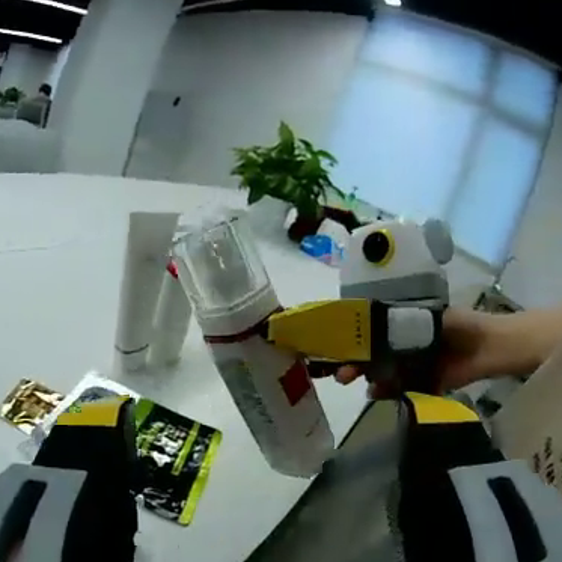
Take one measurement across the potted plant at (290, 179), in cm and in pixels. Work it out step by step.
Physical span ≈ 33.0 cm
Edge pixels: (250, 146), (323, 206)
Span in pixels = √((323 − 250)² + (206 − 146)²) = 94 px
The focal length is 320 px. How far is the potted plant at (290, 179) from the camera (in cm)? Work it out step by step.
Depth = focal length × physical span / span in pixels = 320 × 33.0 / 94 = 112.3 cm
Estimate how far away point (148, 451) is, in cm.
24.4
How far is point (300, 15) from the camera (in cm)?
224.9
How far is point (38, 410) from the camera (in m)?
0.228
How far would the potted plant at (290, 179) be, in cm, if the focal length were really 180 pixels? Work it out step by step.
Depth = focal length × physical span / span in pixels = 180 × 33.0 / 94 = 63.2 cm
